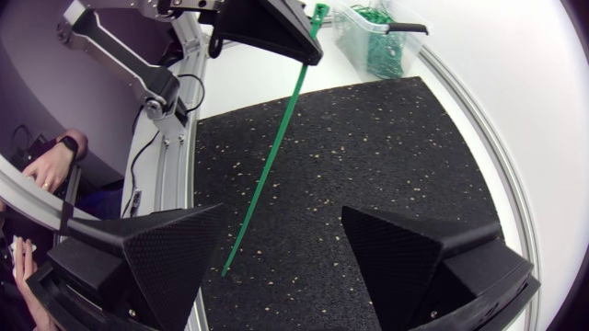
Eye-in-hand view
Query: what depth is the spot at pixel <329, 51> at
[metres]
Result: The depth is 0.558 metres.
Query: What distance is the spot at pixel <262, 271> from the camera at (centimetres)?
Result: That's 28.5 centimetres.
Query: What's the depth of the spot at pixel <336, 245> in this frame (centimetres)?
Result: 29.3 centimetres, roughly.
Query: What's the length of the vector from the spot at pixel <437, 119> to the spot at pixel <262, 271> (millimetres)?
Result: It's about 474 millimetres.
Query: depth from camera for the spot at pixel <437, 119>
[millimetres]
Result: Maybe 383 millimetres.
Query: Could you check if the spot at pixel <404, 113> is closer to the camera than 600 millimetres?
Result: yes
